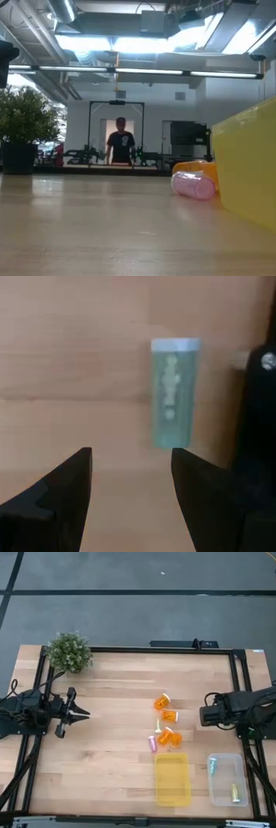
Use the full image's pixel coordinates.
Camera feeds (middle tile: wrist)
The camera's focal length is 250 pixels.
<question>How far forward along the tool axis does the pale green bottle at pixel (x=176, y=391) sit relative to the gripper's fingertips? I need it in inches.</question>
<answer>Around 1.8 inches forward.</answer>
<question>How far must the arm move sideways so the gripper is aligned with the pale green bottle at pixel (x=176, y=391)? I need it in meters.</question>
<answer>Roughly 0.027 meters to the right for the pale green bottle at pixel (x=176, y=391).</answer>
